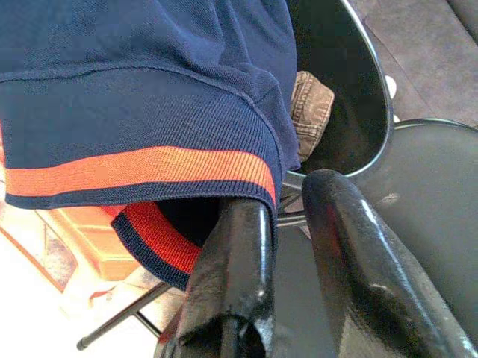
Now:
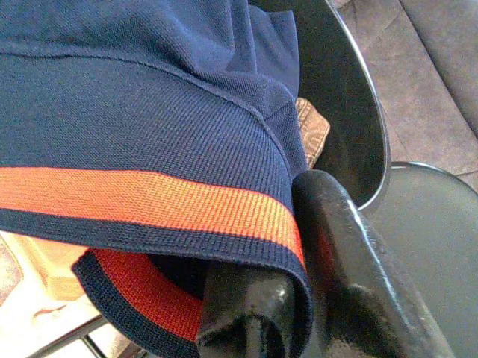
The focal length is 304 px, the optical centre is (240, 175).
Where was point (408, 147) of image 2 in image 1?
[428, 101]
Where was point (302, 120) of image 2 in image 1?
[306, 93]
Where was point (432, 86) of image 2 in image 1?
[451, 32]
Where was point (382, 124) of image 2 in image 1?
[384, 87]
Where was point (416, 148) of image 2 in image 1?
[438, 100]
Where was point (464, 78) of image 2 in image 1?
out of view
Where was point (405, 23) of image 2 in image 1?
out of view
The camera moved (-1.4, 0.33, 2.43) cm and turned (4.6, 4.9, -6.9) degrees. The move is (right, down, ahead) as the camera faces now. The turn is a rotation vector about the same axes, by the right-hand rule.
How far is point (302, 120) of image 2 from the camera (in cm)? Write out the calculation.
Match in image 1: (306, 93)
Lens distortion: small
Corrected for the turn = (306, 93) rotated by (-4.6, -4.9, 6.9) degrees = (286, 126)
Disparity in x = 286 - 302 = -16 px
Pixels from centre = 286 - 240 = 46 px
Depth = (focal length × move right - pixels from centre × move ahead) / disparity = (304 × (-1.4) - 46 × 2.43) / (-16) = (-425.6 - 111.78) / (-16) = -537.38 / (-16) = 33.6 cm
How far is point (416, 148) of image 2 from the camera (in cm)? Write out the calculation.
Match in image 1: (438, 100)
Lens distortion: small
Corrected for the turn = (438, 100) rotated by (-4.6, -4.9, 6.9) degrees = (406, 150)
Disparity in x = 406 - 416 = -10 px
Pixels from centre = 406 - 240 = 166 px
Depth = (focal length × move right - pixels from centre × move ahead) / disparity = (304 × (-1.4) - 166 × 2.43) / (-10) = (-425.6 - 403.38) / (-10) = -828.98 / (-10) = 82.9 cm
